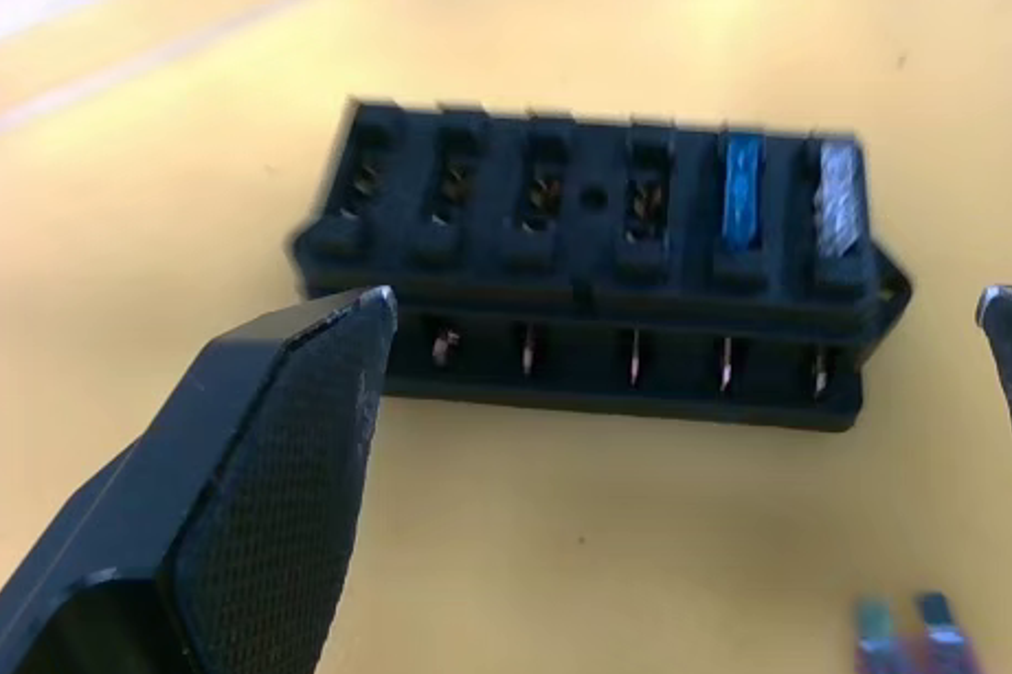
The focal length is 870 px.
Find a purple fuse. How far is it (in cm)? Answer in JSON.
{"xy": [909, 670], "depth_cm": 12.2}
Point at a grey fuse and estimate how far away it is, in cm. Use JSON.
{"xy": [839, 194], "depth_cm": 13.4}
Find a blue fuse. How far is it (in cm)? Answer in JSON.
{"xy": [751, 189], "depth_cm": 13.4}
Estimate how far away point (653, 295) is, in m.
0.128
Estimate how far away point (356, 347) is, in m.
0.094
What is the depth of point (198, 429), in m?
0.065
